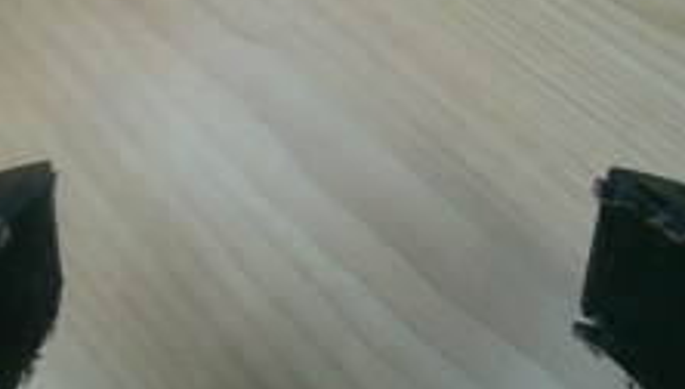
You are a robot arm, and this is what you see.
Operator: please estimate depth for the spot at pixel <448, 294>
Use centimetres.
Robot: 16.4 cm
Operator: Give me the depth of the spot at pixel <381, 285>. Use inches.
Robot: 6.4 in
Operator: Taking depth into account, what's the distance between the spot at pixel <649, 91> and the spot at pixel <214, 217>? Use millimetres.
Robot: 126 mm
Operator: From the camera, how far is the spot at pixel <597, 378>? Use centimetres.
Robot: 16.2 cm
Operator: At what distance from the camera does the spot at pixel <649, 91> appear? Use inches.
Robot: 7.8 in
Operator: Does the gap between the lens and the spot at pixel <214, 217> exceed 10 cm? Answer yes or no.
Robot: Yes
